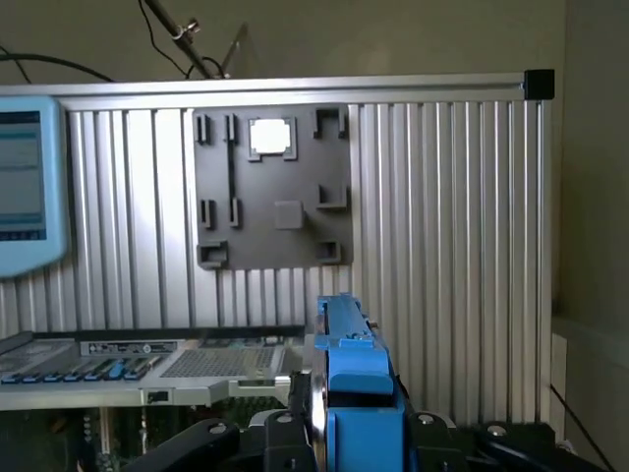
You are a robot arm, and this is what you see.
| closer to viewer the grey fixture at column 272, row 187 vs the spot at column 541, row 16 | grey fixture at column 272, row 187 |
| closer to viewer the spot at column 371, row 173 vs the spot at column 368, row 443 | spot at column 368, row 443 |
| closer to viewer the small silver chip at column 270, row 136 vs the spot at column 502, row 22 | small silver chip at column 270, row 136 |
